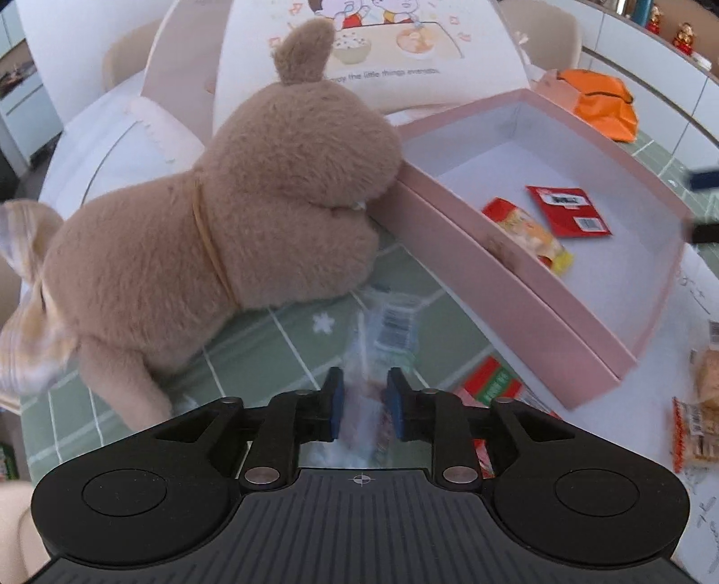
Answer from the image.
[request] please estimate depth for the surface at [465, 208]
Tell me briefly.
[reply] 0.168 meters from the camera.
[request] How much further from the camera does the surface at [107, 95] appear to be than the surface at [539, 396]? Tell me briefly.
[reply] 0.341 meters farther.
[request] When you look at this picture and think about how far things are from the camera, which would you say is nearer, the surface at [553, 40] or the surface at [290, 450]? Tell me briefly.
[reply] Should be the surface at [290, 450].
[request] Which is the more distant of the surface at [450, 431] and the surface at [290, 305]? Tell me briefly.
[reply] It would be the surface at [290, 305].
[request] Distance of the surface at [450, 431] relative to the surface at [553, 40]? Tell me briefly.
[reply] roughly 1.329 meters
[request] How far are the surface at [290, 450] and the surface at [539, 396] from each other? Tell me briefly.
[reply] Roughly 0.167 meters.
